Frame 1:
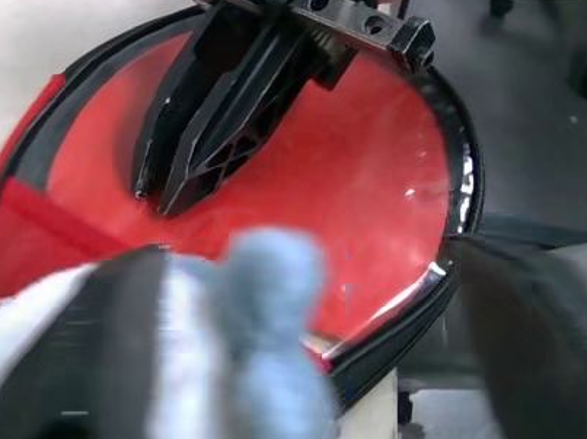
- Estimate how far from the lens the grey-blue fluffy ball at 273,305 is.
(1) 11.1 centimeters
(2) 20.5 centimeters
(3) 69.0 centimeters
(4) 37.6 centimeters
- 1
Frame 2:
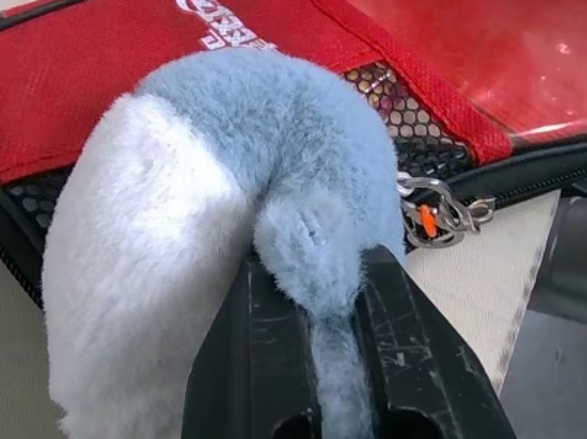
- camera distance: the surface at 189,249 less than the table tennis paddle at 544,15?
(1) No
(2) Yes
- 2
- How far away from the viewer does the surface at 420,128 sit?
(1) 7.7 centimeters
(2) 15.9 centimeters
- 2
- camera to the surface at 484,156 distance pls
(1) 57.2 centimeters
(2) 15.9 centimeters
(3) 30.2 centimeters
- 2
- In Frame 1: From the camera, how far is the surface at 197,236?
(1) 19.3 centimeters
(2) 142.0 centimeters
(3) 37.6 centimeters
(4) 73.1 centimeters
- 1
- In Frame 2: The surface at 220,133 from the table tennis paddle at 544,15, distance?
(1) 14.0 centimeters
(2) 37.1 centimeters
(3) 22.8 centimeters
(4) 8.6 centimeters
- 1
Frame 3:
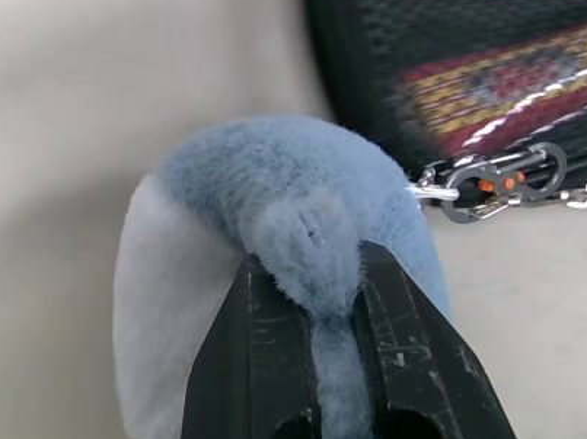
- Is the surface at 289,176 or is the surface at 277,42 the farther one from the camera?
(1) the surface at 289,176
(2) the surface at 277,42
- 2
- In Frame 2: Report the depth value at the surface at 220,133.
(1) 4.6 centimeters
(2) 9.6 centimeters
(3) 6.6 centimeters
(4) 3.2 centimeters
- 2
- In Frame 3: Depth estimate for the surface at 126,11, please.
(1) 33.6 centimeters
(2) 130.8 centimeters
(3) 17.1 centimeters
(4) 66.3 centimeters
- 3
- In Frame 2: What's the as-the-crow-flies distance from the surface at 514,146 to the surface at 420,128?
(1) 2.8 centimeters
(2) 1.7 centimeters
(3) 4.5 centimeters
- 1
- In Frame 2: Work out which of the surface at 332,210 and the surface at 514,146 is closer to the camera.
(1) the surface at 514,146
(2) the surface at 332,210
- 2
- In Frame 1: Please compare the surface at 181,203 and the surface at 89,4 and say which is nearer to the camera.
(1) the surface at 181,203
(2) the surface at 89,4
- 1
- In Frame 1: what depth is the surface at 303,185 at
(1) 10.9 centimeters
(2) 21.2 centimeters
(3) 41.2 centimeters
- 2
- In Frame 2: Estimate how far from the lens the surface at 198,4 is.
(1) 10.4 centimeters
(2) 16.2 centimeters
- 2
